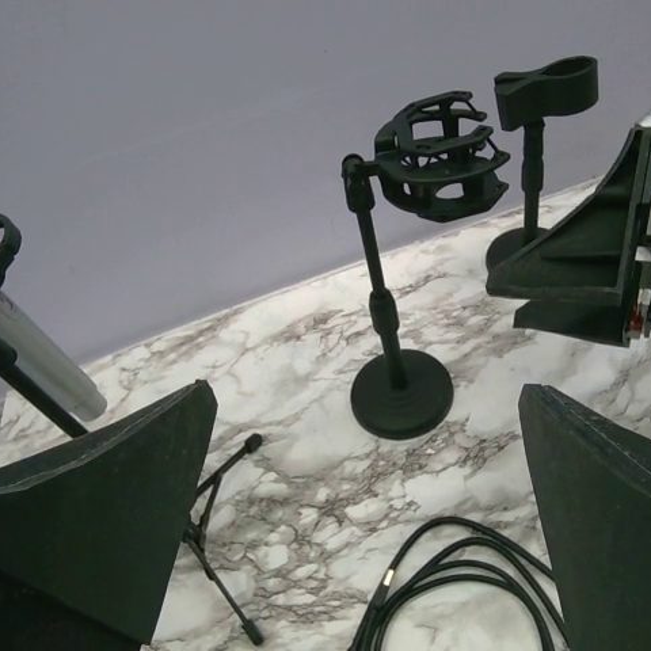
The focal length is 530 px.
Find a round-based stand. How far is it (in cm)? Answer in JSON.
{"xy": [396, 414], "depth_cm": 54.2}
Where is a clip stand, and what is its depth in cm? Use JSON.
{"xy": [559, 88], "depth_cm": 50.3}
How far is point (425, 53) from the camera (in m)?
0.59
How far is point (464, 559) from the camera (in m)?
0.45
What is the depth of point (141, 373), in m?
0.66
